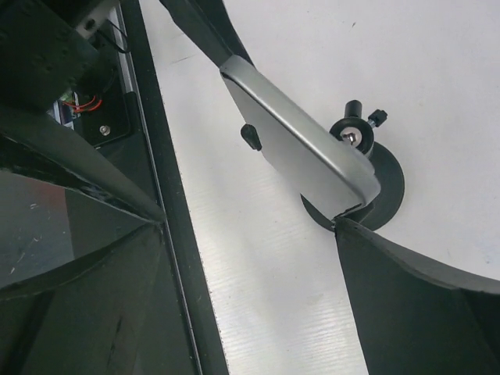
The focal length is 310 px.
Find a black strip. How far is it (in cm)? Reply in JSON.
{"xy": [205, 331], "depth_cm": 35.2}
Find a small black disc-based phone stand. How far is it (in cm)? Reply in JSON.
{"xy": [389, 201], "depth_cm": 33.0}
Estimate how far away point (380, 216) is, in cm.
33.0
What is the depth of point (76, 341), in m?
0.078
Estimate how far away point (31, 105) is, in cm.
11.6
